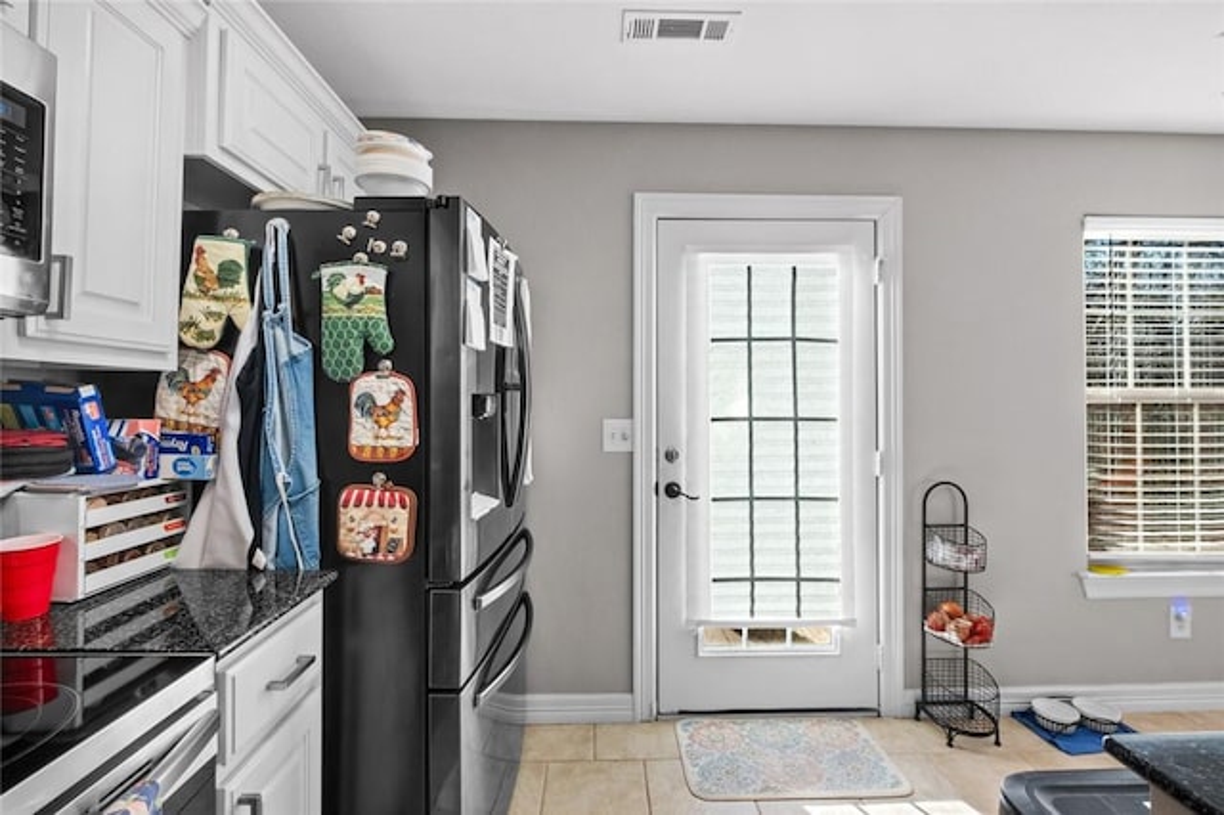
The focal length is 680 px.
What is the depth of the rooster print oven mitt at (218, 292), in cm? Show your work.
Edges: (225, 236), (208, 349)
Actual span ≈ 27.2 cm
Apparent span = √((225 - 208)² + (349 - 236)²) = 114 px
Depth = focal length × actual span / apparent span = 680 × 27.2 / 114 = 162.2 cm
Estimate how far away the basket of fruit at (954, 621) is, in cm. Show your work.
Edges: (923, 617), (994, 617)
Actual span ≈ 27.8 cm
Apparent span = 994 - 923 = 71 px
Depth = focal length × actual span / apparent span = 680 × 27.8 / 71 = 266.3 cm
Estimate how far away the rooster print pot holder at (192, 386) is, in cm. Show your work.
Edges: (192, 349), (192, 431)
Actual span ≈ 19.4 cm
Apparent span = 431 - 349 = 82 px
Depth = focal length × actual span / apparent span = 680 × 19.4 / 82 = 160.9 cm
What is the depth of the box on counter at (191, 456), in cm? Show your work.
Edges: (158, 455), (216, 455)
Actual span ≈ 13.8 cm
Apparent span = 216 - 158 = 58 px
Depth = focal length × actual span / apparent span = 680 × 13.8 / 58 = 161.8 cm
